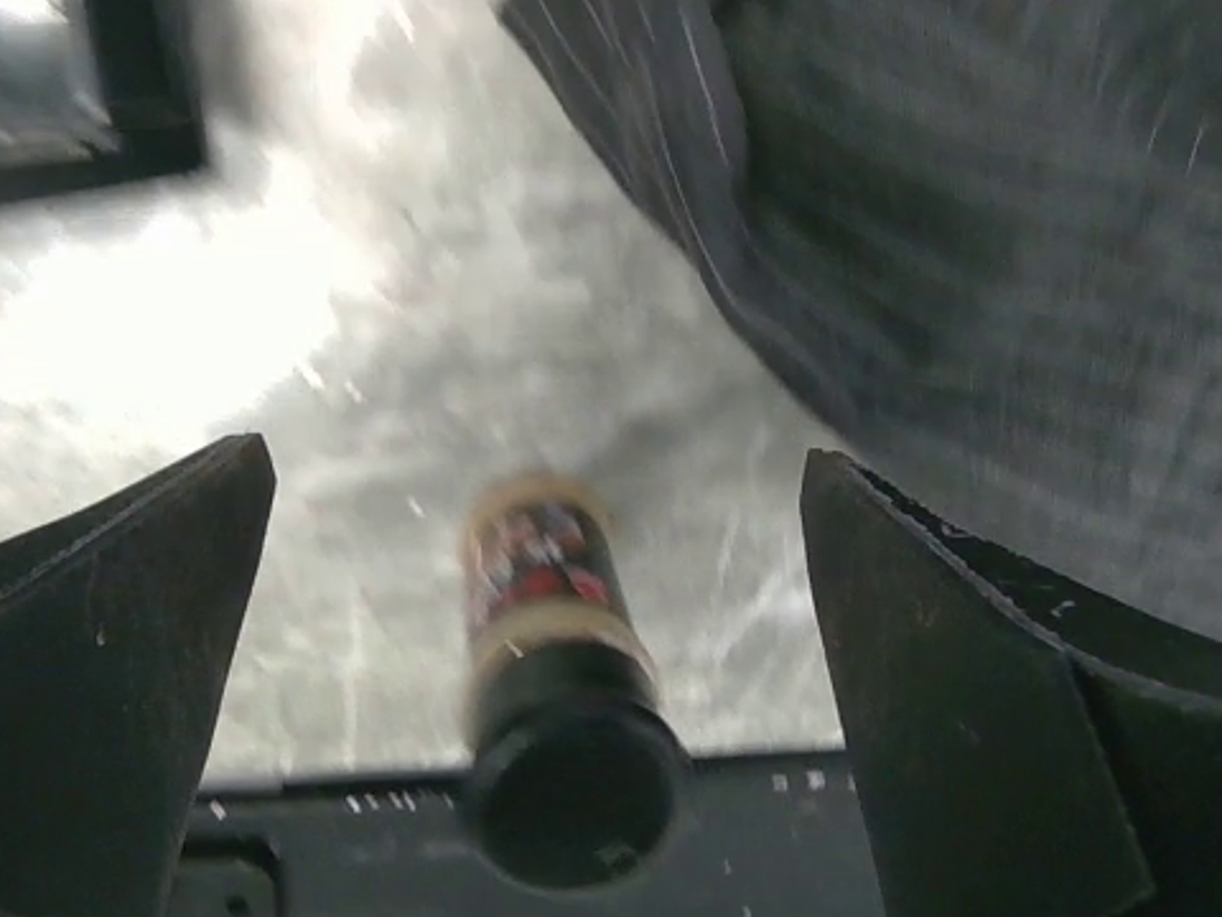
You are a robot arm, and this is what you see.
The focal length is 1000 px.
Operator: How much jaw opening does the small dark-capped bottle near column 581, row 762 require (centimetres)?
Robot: 3.3 cm.
